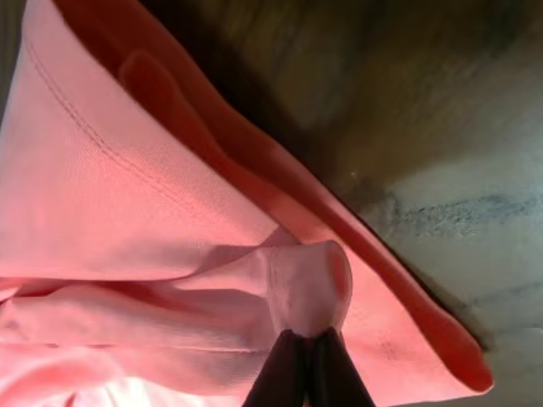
Question: Please report the distance between the lens and the point at <75, 314>. Give it in millimetres.
Answer: 185 millimetres

Question: does the point at <207, 145> sit further than 50 millimetres away from the lens
(Y/N)
Answer: Y

Question: The point at <520, 359> is how far from the point at <455, 243>, in millimetres?
Answer: 47 millimetres

Question: The point at <455, 243> — depth, in millimetres?
Answer: 109 millimetres

Question: What's the camera's distance to the point at <525, 289>, in millimetres?
Answer: 107 millimetres

Question: how far between the point at <525, 289> and the point at <502, 371>
Give it in millimetres.
Answer: 37 millimetres

Question: The point at <520, 359> closer than 71 millimetres to the lens? (Y/N)
Answer: N

